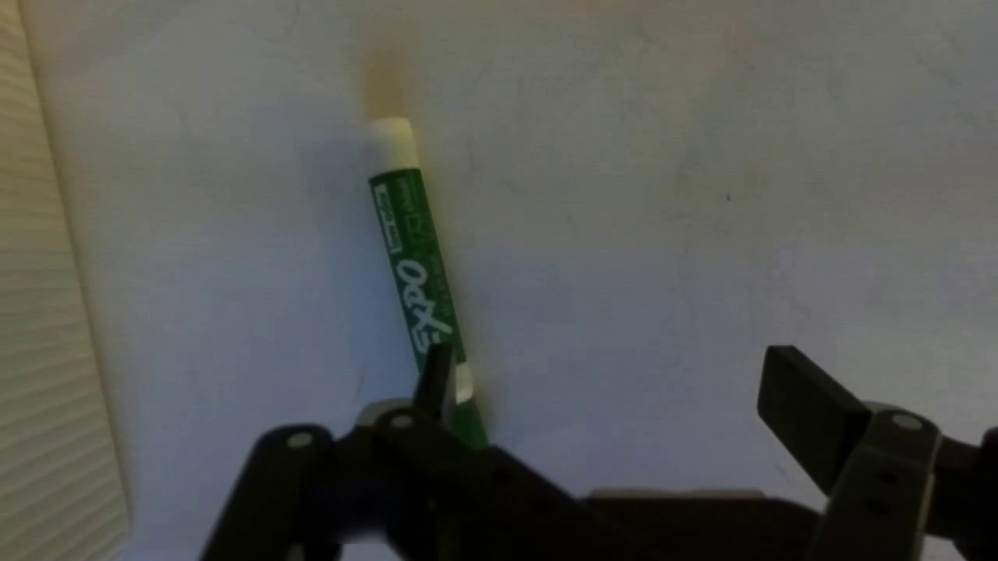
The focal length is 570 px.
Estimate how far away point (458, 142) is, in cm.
19.3
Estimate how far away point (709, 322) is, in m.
0.189
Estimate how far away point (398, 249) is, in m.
0.180
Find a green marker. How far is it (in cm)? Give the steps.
Pixel: (396, 180)
Opposite edges: (397, 291), (446, 279)
Size in the image = sqrt((446 - 397)^2 + (291 - 279)^2) = 50 px
Real size: about 1.6 cm
Depth = focal length * real size / size in the image = 570 * 1.6 / 50 = 18.2 cm
